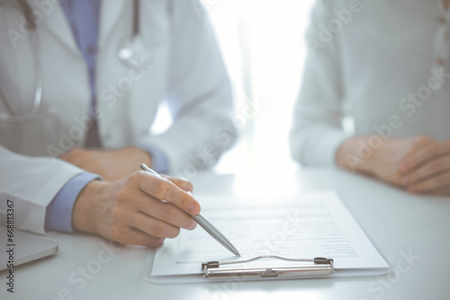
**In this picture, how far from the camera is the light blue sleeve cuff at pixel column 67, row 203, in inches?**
It's about 24.4 inches away.

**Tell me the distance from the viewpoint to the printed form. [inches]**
Approximately 23.2 inches.

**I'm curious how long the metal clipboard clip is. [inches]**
It measures roughly 4.6 inches.

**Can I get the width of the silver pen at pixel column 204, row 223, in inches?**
Best guess: 0.3 inches.

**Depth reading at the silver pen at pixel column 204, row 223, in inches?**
That's 22.1 inches.

